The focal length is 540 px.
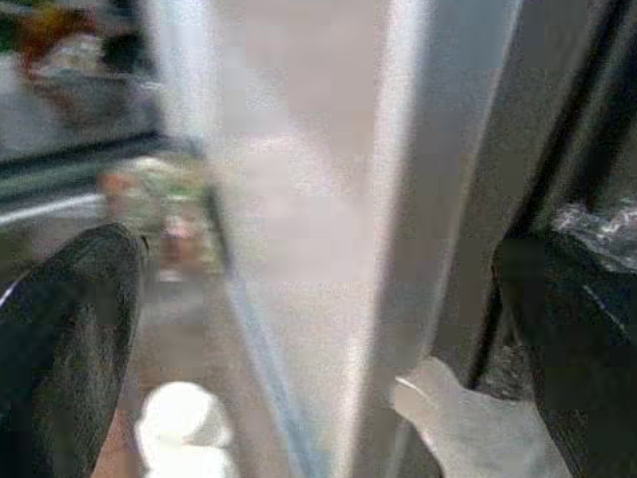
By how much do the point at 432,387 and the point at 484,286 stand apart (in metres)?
0.027

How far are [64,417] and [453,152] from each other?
7.3cm

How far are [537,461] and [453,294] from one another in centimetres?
3.6

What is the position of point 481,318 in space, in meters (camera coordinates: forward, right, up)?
(0.120, 0.035, -0.017)

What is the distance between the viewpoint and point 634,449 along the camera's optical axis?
0.070m

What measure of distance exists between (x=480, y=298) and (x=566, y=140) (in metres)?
0.038

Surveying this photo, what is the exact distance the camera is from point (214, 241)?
1.801 feet

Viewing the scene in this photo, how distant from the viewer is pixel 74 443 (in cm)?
6.9

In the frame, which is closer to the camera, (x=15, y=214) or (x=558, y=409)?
(x=558, y=409)

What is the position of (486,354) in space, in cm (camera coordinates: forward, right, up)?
(12.3, 3.7, -2.6)

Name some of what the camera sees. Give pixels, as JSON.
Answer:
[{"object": "white caps", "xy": [183, 458]}]

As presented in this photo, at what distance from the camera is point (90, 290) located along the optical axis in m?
0.073

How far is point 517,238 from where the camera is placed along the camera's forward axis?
91mm

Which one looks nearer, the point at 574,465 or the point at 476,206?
the point at 574,465

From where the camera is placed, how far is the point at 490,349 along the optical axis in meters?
0.122

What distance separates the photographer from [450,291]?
117 mm

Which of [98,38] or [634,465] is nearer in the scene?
[634,465]

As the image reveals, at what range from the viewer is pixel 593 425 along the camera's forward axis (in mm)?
77
